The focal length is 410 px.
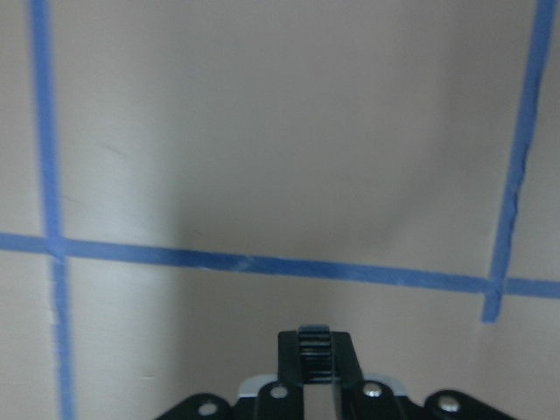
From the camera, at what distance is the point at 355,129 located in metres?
0.211

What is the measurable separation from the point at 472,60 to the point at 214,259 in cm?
16.9

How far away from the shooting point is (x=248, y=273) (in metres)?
0.230

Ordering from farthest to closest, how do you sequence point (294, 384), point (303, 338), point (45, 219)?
point (45, 219) → point (303, 338) → point (294, 384)

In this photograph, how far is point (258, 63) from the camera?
204mm

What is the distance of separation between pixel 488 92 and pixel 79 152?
0.214m

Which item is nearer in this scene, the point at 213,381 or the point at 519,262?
the point at 519,262

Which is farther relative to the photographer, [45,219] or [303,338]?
[45,219]

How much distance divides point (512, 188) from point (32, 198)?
0.259 m

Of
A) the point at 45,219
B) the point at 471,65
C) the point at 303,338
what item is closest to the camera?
the point at 303,338

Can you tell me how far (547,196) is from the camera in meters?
0.217

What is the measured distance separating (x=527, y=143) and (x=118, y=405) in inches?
11.01

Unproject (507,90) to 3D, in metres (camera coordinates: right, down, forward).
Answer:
(0.111, -0.061, 0.205)

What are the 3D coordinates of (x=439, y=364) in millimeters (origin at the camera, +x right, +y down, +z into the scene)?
(90, 90, 241)

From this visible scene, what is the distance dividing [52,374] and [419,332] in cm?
22.3

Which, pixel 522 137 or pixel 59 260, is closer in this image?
pixel 522 137

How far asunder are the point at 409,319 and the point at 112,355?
6.94 inches

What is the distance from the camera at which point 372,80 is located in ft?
0.673

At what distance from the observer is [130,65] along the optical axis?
20.6cm

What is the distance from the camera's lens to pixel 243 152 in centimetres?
21.5

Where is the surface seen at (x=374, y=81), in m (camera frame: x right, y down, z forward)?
(0.043, -0.065, 0.205)

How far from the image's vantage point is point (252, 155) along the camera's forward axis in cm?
21.5

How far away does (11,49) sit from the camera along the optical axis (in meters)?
0.204
